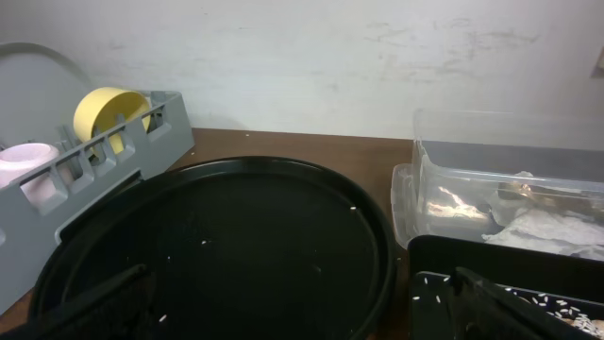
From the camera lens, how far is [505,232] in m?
0.314

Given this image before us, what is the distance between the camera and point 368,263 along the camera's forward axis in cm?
31.8

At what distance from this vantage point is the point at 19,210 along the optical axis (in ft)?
0.967

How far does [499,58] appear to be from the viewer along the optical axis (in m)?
0.513

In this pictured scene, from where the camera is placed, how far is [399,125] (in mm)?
600

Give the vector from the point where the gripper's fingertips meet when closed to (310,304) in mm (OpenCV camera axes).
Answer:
(11, 89, 184)

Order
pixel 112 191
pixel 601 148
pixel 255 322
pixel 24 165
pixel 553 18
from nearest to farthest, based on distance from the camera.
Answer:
pixel 255 322
pixel 24 165
pixel 112 191
pixel 601 148
pixel 553 18

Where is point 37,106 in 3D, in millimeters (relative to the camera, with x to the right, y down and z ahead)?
(-407, -97, 471)

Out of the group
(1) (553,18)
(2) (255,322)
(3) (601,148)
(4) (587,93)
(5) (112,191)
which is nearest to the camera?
(2) (255,322)

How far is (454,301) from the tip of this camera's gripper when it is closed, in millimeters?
48

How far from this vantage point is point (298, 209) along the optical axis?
404 mm

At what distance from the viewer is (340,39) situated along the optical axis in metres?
0.546

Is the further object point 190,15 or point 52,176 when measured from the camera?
point 190,15

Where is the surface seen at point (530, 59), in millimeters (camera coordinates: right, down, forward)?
(387, -182, 507)

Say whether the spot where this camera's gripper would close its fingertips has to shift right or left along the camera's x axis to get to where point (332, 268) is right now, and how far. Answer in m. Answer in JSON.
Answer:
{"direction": "right", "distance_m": 0.034}

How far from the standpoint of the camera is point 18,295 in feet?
0.965

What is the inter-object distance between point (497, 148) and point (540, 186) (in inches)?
8.33

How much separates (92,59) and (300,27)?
46.6cm

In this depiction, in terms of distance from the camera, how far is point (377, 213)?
36.6cm

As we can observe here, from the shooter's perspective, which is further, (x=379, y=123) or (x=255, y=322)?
(x=379, y=123)

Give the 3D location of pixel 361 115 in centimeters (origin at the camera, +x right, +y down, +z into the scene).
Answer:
(12.4, -10.5, 60.5)

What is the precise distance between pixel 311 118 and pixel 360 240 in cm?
33.8

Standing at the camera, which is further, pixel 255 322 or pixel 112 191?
pixel 112 191

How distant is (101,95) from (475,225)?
0.522 m

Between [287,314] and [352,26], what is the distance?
0.470 metres

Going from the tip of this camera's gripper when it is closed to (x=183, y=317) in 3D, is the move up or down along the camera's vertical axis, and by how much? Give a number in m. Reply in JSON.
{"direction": "down", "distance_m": 0.098}

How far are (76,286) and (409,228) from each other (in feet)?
1.179
